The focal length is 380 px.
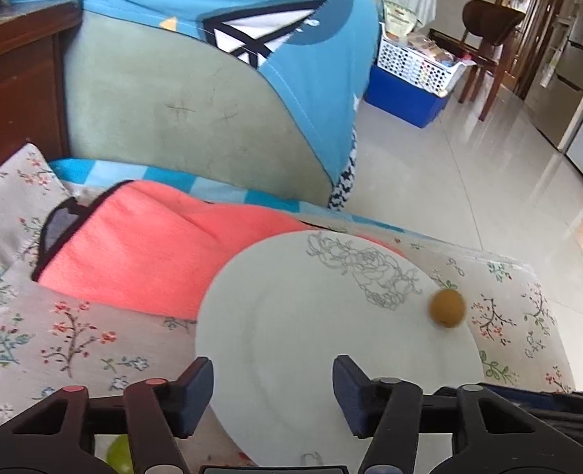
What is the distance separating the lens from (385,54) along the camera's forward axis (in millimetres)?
1563

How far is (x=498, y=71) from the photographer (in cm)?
192.4

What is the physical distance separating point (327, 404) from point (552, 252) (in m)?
1.359

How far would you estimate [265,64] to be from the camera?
1.018 ft

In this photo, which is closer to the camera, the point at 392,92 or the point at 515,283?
the point at 515,283

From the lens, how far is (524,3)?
133.32 inches

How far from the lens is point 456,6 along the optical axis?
344.7cm

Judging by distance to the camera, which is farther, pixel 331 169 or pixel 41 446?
pixel 331 169

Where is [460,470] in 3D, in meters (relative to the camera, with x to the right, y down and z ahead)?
(0.032, 0.042, 0.054)

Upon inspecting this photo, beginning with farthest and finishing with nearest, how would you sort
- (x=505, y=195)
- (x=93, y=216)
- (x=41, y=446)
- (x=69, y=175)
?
(x=505, y=195), (x=69, y=175), (x=93, y=216), (x=41, y=446)

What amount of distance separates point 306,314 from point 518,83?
4924mm

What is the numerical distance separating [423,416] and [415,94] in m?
1.733

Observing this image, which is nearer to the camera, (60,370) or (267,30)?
(60,370)

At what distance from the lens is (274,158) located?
1.222 feet

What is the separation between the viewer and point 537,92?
2.912 m

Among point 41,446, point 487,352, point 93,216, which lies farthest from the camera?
point 487,352

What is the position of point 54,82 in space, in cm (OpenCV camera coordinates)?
(-24.9, -17.3, 31.9)

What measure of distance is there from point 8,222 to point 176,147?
19.1cm

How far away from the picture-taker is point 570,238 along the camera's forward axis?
4.323 feet

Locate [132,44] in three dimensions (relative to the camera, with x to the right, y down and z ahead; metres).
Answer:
(-0.153, -0.195, 0.315)

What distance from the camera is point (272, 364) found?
222mm

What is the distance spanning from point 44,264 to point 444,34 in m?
2.745

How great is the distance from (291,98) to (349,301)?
187 mm
